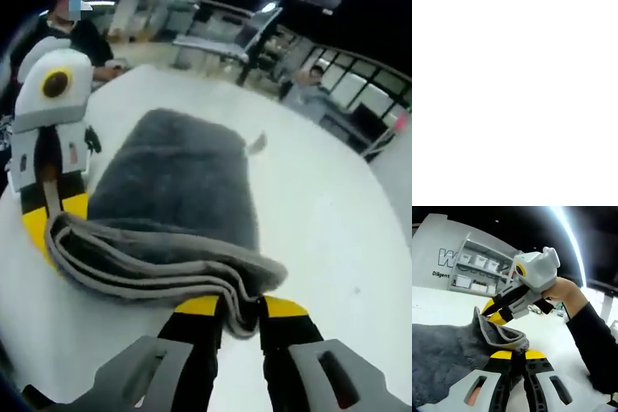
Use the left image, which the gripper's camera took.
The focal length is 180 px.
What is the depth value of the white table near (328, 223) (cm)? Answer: 29.0
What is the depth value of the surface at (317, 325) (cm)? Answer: 16.9
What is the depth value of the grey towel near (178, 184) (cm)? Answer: 21.4
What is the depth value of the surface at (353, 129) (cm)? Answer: 176.4
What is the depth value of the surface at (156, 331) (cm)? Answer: 13.4
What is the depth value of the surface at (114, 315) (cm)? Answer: 13.3
